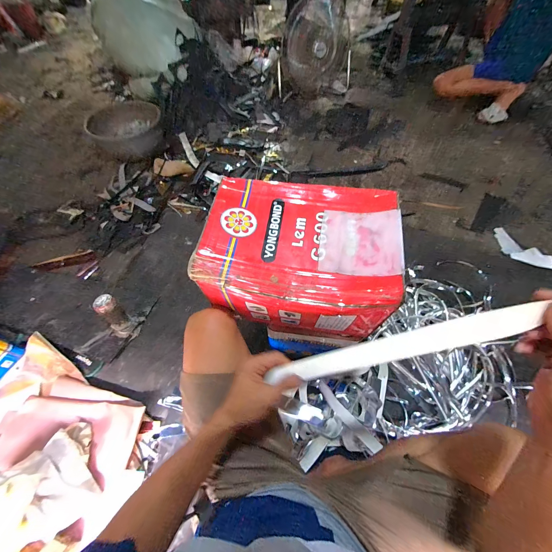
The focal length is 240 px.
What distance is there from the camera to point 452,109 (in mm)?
1432

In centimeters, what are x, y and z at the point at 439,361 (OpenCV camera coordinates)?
(48.8, 25.4, 72.7)

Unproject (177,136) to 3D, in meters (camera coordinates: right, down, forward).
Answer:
(-0.557, -0.791, 1.387)

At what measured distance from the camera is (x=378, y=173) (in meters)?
1.241

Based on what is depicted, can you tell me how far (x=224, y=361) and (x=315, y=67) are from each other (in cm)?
168.9

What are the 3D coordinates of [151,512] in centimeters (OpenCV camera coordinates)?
(-16.0, 30.2, 31.2)

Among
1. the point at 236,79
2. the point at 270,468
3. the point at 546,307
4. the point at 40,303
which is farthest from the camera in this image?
the point at 236,79

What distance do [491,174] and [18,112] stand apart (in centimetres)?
277.4

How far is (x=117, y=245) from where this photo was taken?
1035 millimetres

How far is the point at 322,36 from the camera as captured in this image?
51.58 inches

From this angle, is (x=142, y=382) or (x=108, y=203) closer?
(x=142, y=382)

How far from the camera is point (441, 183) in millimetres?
1142

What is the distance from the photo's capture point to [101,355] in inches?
29.69

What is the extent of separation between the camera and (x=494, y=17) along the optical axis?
4.496ft

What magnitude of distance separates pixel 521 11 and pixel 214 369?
2295 mm

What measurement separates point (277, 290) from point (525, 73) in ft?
6.866

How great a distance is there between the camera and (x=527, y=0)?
50.08 inches

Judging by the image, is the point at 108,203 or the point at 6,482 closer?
the point at 6,482

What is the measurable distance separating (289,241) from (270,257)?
0.049 meters

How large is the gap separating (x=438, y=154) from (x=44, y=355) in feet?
6.219

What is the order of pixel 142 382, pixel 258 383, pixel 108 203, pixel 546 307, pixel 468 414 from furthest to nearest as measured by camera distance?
pixel 108 203 > pixel 142 382 > pixel 468 414 > pixel 258 383 > pixel 546 307

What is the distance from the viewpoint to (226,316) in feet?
1.608

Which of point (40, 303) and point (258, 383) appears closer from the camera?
point (258, 383)
